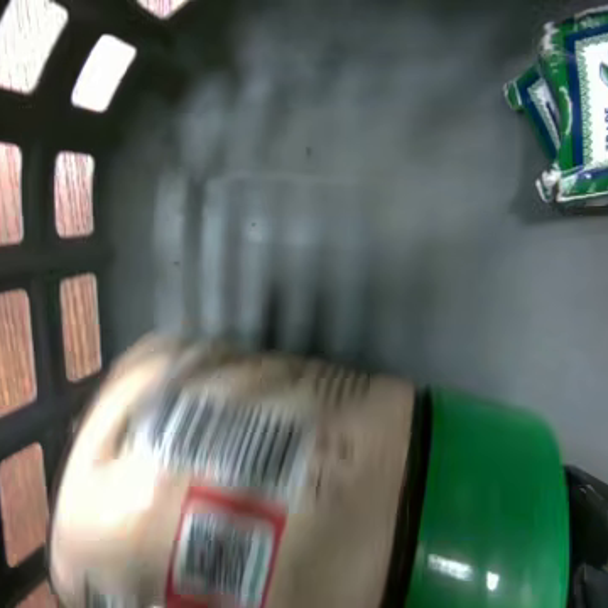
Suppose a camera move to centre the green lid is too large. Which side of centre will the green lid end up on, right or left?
Left.
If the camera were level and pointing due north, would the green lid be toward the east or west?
East.
